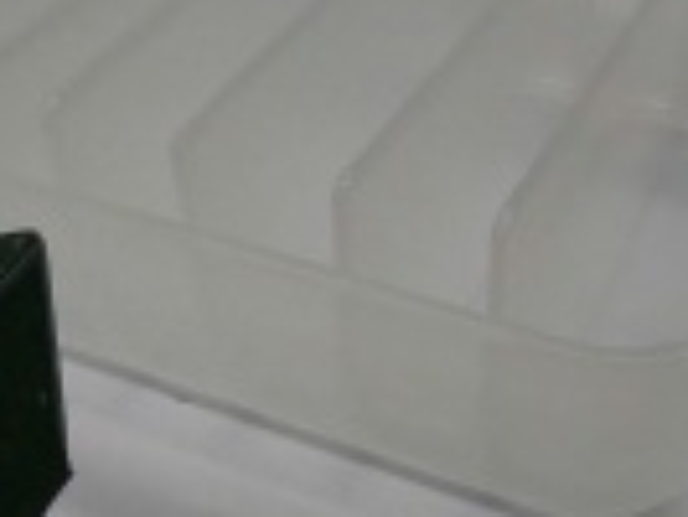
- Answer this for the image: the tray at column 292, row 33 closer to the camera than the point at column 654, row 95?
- yes
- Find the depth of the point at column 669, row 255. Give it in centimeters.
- 23.9 cm from the camera.
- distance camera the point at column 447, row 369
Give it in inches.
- About 6.8 in from the camera.
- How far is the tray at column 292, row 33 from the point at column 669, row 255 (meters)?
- Around 0.097 m.
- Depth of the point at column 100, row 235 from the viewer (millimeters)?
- Approximately 191 mm.
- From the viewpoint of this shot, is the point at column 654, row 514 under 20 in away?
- yes
